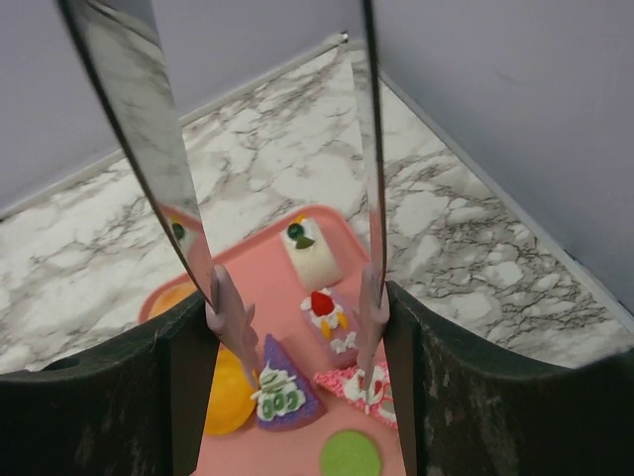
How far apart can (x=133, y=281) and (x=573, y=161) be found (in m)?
0.422

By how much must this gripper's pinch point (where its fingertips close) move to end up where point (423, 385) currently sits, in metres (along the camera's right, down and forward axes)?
(0.032, 0.016, -0.053)

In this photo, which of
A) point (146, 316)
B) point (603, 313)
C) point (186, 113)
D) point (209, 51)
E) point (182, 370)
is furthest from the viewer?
point (186, 113)

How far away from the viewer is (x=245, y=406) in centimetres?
29.3

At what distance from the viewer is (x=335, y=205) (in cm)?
40.1

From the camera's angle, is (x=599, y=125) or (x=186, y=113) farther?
(x=186, y=113)

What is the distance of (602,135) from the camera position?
0.901ft

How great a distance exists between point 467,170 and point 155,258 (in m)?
0.337

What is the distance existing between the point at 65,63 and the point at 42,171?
0.147 m

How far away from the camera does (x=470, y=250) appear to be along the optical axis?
0.352 m

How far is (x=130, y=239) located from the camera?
42.8 centimetres

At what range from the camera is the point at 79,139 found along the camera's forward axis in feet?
1.571

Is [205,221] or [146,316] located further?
[205,221]

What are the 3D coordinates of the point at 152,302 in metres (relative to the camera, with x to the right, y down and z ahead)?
(-0.164, 0.060, 0.376)

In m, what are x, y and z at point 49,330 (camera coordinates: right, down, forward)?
(-0.277, 0.092, 0.392)

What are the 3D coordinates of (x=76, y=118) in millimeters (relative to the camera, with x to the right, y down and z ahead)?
(-291, -146, 460)

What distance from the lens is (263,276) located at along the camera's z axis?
14.73 inches

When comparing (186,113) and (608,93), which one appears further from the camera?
(186,113)

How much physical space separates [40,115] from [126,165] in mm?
101

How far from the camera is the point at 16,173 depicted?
473 millimetres

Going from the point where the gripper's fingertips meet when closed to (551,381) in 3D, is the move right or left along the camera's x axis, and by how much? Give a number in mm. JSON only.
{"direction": "right", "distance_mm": 31}

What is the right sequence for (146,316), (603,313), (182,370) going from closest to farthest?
(182,370) < (603,313) < (146,316)

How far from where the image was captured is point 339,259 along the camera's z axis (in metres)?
0.370

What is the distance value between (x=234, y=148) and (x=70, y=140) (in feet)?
0.677

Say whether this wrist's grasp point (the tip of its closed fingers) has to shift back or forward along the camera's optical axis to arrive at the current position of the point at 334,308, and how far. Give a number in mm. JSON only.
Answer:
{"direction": "forward", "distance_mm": 142}

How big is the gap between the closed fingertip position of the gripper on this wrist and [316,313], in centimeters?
14.7

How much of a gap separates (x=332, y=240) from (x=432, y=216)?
99 mm
